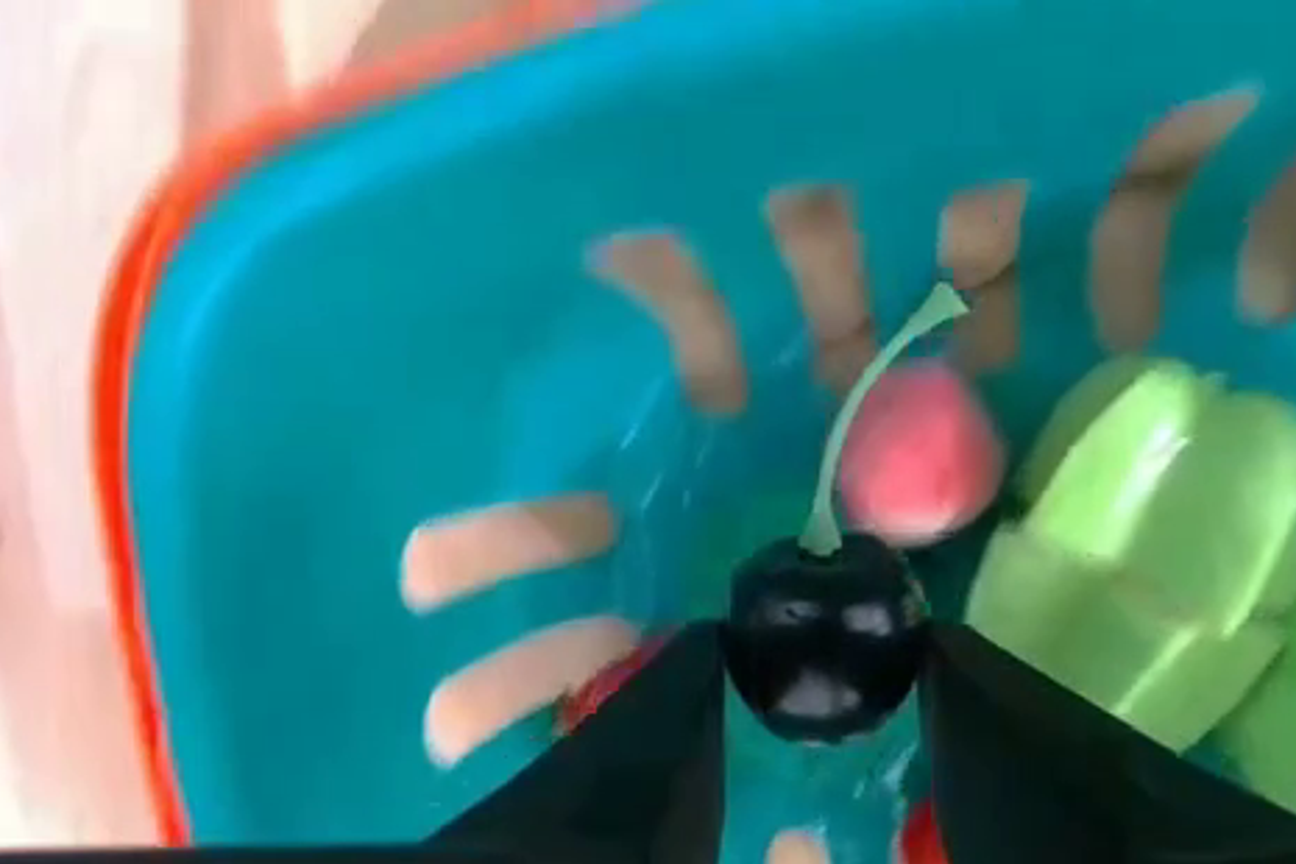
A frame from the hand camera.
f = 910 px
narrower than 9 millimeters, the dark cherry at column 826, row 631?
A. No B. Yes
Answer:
A.
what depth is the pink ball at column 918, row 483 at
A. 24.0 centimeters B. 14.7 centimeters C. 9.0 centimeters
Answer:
B.
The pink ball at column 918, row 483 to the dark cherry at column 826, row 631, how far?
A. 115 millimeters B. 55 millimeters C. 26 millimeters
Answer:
B.
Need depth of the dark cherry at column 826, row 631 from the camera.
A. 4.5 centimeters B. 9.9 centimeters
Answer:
B.
